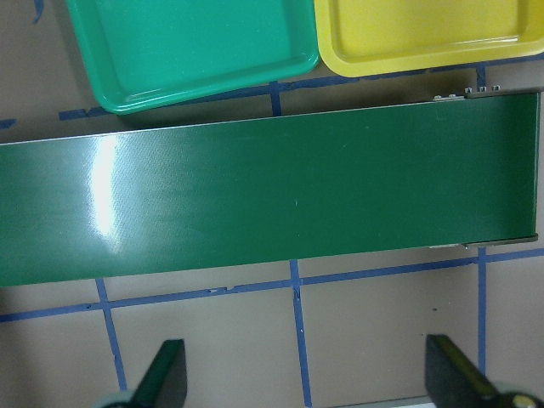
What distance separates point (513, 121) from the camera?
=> ~15.5 inches.
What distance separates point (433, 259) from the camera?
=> ~19.6 inches.
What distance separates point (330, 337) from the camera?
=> ~20.5 inches.
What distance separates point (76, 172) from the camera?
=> ~15.7 inches.
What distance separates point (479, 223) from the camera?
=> ~16.2 inches.
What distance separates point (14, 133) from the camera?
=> ~18.1 inches.
